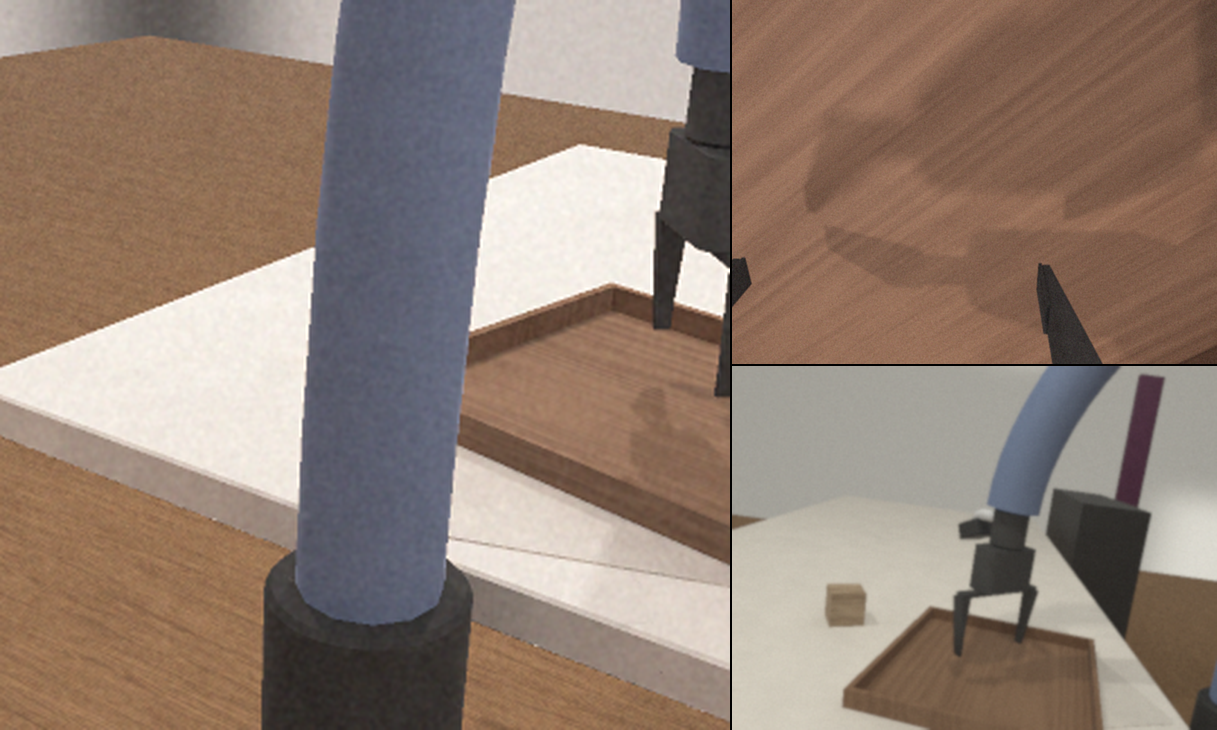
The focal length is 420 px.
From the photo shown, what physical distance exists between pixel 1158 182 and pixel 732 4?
0.166 m

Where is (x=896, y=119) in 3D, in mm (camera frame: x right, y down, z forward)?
(-29, -23, 158)

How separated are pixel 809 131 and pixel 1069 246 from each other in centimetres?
11.3

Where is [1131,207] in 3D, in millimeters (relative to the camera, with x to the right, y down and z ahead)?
(63, 10, 168)

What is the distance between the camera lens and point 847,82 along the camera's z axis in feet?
0.505

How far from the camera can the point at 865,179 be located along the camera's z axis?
0.168 meters

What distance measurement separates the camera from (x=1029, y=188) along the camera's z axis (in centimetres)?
16.6

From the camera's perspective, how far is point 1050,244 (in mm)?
176

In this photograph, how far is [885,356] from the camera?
0.667 ft

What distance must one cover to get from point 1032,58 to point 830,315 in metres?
0.144

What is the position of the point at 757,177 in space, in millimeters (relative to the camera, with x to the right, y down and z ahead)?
(-86, -2, 170)

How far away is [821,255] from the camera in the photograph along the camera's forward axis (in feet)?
0.600

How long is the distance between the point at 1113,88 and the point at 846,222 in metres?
0.117

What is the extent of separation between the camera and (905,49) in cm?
14.9

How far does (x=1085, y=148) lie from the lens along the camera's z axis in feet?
0.522

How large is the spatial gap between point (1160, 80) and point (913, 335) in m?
0.152

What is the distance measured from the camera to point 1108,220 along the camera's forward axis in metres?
0.170
